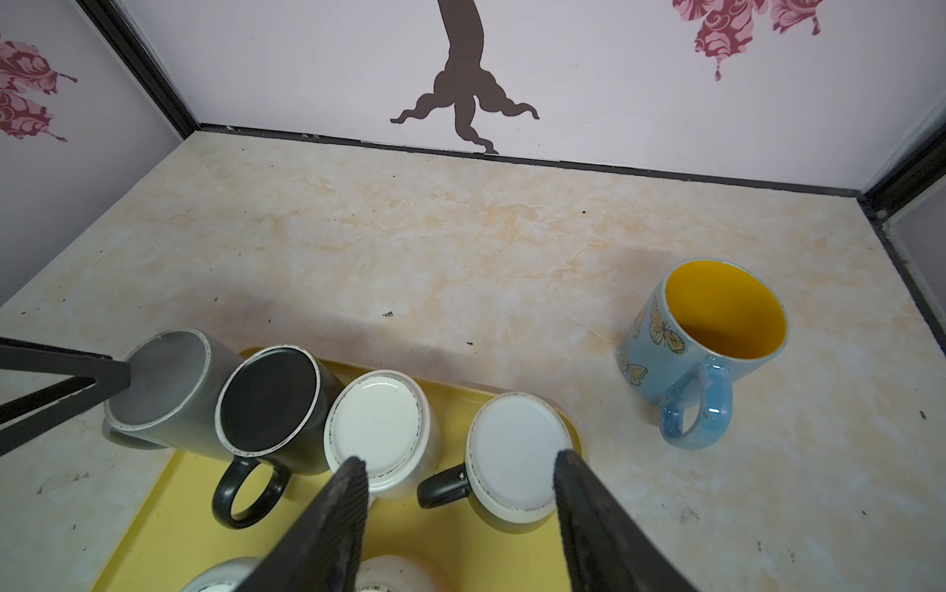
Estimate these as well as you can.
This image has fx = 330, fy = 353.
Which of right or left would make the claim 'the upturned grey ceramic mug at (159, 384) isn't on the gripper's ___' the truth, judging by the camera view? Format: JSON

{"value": "right"}

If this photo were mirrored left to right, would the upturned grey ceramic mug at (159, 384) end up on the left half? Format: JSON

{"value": "no"}

